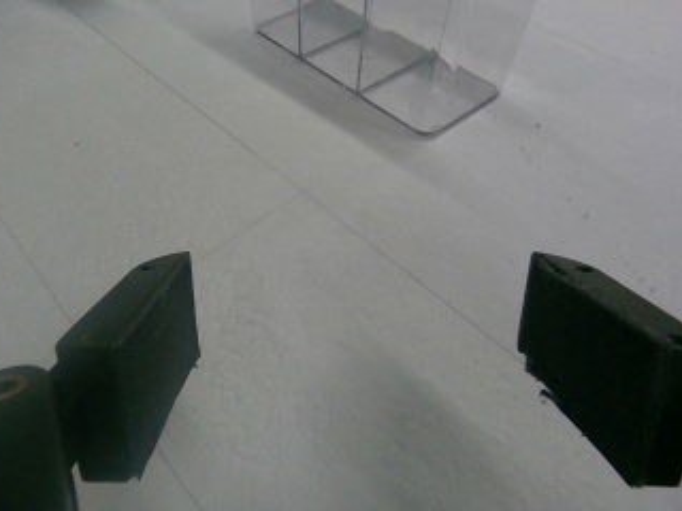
> The organizer at (399,54) is how far from the camera, in millimeters? Roughly is fine. Just the number.
188
> From where this photo was taken, how far away is the spot at pixel (203,67), in millimeters? Roughly is fine. Just the number.
231
> What distance is the spot at pixel (250,416) from the camera at, in millimeters? Roughly is fine. Just the number.
128
